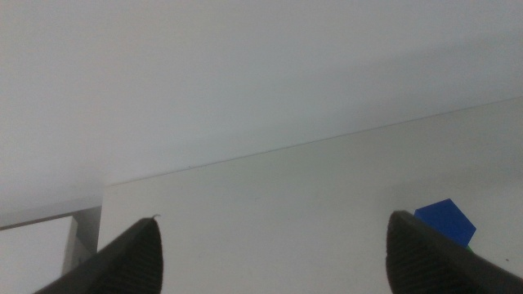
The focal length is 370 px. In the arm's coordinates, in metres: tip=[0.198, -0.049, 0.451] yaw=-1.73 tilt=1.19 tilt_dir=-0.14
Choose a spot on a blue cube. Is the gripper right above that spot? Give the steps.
Blue cube: pixel (445, 222)
Going straight down, the gripper lands: below the image
Gap right in the image ≈ 0.198 m
Gap up in the image ≈ 0.192 m
Image right, in the arm's axes = (cos(yaw), sin(yaw)) = (cos(-1.73), sin(-1.73)) = (-0.159, -0.987)
Image up, in the arm's axes = (-sin(yaw), cos(yaw)) = (0.987, -0.159)
Move = gap right * image right + gap up * image up = 0.198 * (-0.159, -0.987) + 0.192 * (0.987, -0.159) = (0.158, -0.226) m
Target = tip + move = (0.198, -0.049) + (0.158, -0.226) = (0.356, -0.275) m
Distance to move = sqrt(0.158^2 + (-0.226)^2) = 0.276 m
Lined up (within 0.02 m)? 0.276 >= 0.02, so no
